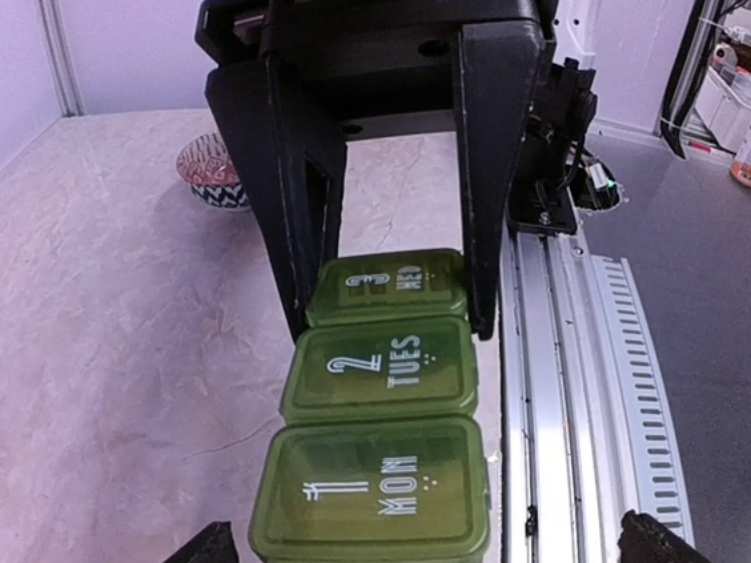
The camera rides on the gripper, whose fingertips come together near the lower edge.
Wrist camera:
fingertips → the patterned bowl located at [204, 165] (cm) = 45
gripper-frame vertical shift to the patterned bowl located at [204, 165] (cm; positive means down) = -4
